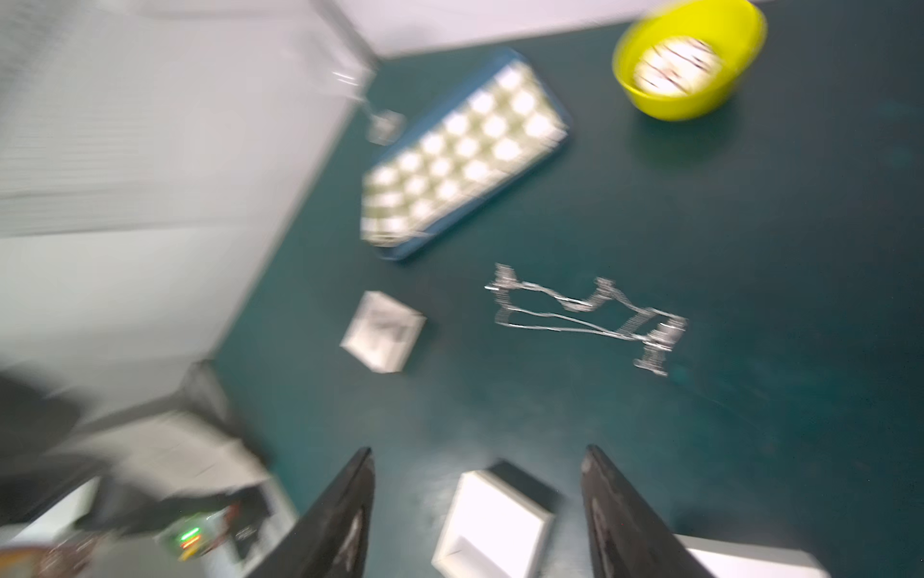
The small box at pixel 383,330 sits thirty-nine centimetres from the camera.
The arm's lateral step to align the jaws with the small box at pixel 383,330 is eleven centimetres left.
